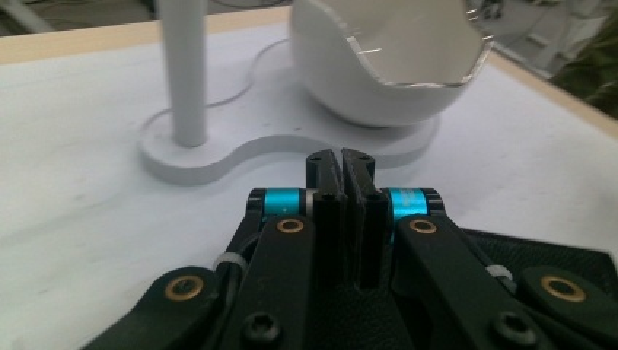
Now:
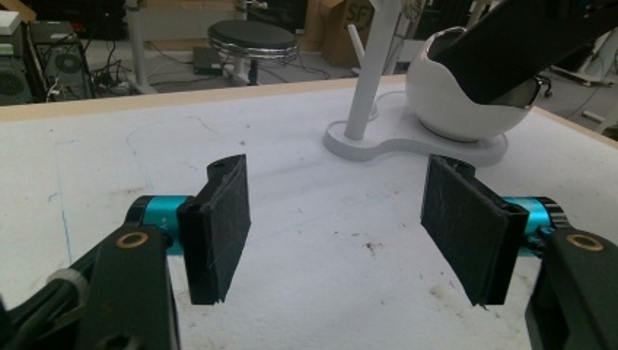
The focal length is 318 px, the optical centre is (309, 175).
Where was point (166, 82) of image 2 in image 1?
[51, 0]
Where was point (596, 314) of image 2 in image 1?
on the gripper
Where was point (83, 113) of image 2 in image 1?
out of view
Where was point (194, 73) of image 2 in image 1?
out of view
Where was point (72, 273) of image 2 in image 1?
on the gripper
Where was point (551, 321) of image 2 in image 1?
on the gripper
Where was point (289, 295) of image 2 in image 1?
out of view
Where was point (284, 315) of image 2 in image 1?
out of view
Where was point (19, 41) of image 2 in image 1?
out of view
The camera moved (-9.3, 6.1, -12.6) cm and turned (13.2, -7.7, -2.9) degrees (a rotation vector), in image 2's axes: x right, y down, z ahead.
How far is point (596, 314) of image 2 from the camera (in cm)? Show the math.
Match in image 1: it moves with the camera, so can't triangulate
Depth by eye ≈ 5.0 cm
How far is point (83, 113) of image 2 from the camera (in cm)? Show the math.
Match in image 1: out of view, so can't triangulate
Depth by eye ≈ 30.2 cm
